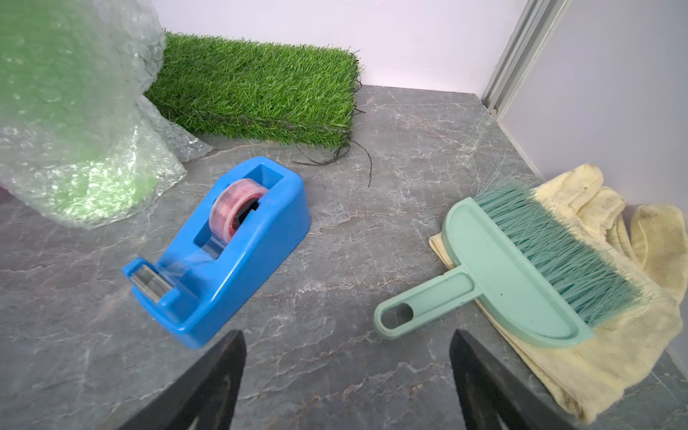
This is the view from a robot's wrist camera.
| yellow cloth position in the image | (595, 353) |
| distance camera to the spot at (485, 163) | 28.5 centimeters |
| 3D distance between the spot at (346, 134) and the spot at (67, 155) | 22.3 centimeters |
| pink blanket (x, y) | no pink blanket visible |
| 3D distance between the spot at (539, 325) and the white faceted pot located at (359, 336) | not in frame |
